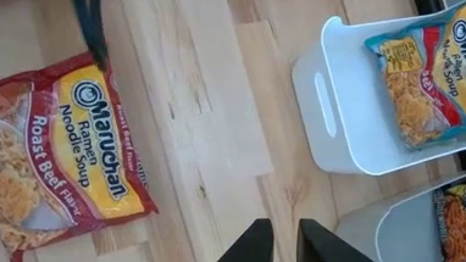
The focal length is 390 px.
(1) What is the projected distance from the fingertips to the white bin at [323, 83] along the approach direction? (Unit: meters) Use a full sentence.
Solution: The approach-axis offset between the TCP and the white bin at [323, 83] is 0.246 meters.
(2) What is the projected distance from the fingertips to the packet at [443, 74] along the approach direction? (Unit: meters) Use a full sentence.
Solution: The approach-axis offset between the TCP and the packet at [443, 74] is 0.299 meters.
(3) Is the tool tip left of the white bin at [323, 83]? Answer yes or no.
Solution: Yes
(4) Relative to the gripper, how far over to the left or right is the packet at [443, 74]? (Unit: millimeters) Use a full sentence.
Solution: The arm's lateral step to align the jaws with the packet at [443, 74] is 181 millimeters right.
